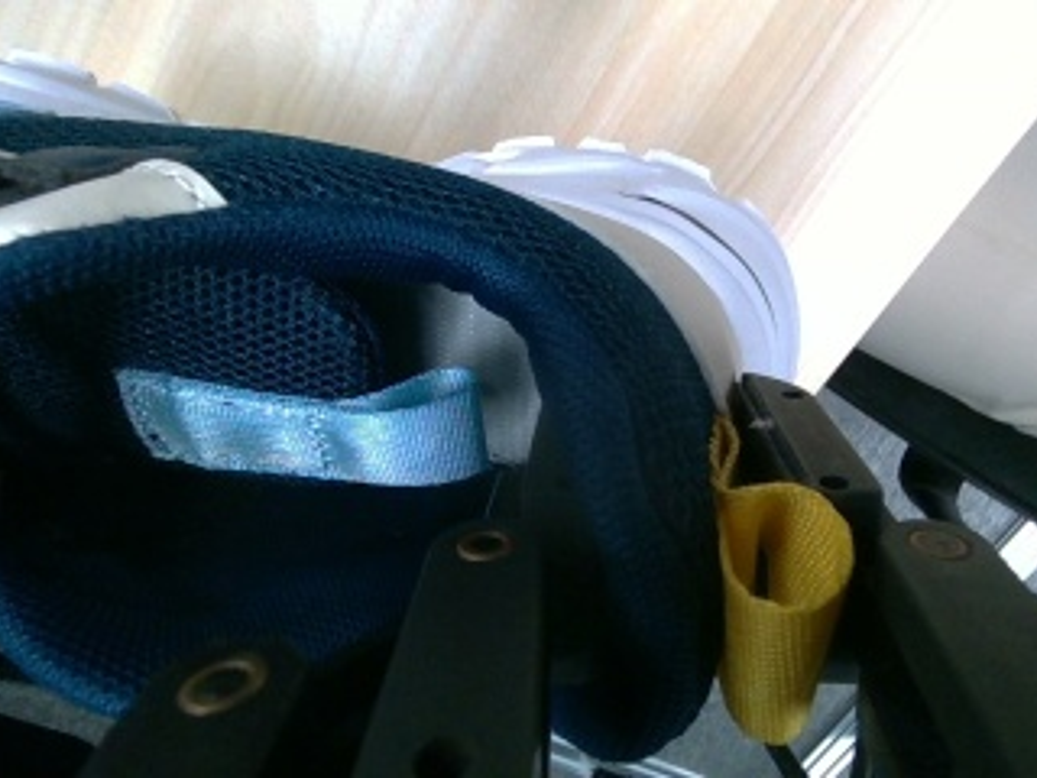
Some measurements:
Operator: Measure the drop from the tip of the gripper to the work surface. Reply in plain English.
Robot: I'd estimate 6.7 inches.
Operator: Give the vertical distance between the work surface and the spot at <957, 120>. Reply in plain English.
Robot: Its height is 0.0 inches.
